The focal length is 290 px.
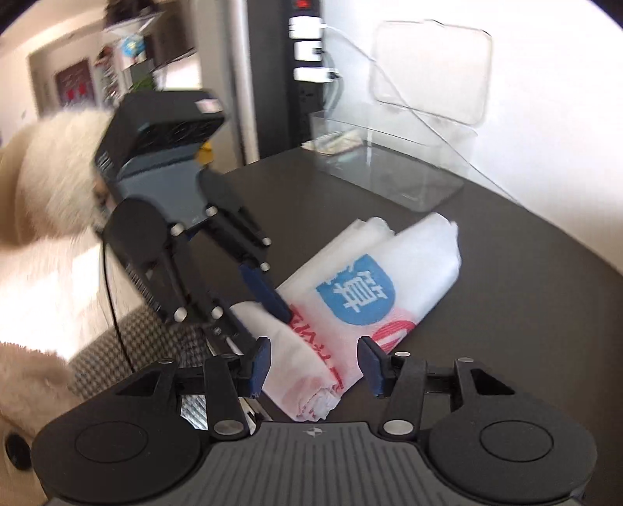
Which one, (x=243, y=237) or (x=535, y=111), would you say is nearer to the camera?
(x=243, y=237)

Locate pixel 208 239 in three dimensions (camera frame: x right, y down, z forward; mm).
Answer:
(-143, -43, 371)

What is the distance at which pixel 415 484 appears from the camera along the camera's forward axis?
1.56 inches

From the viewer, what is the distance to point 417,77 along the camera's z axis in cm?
38.8

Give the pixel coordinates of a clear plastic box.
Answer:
[409,155]

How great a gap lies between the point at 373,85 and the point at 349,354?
492 mm

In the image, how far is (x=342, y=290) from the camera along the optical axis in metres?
0.229

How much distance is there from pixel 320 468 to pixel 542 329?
0.308 m

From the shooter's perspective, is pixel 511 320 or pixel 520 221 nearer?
pixel 511 320

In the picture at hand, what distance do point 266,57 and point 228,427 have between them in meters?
0.606

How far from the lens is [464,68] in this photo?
0.318 m

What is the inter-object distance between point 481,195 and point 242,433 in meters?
0.473

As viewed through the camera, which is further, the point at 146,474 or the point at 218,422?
the point at 218,422

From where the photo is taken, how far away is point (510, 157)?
0.353 metres

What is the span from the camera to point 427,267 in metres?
0.245

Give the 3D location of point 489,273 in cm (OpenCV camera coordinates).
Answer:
(20.2, 0.2, 29.1)

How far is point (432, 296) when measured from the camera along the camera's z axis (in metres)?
0.242

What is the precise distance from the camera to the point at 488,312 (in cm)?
25.7
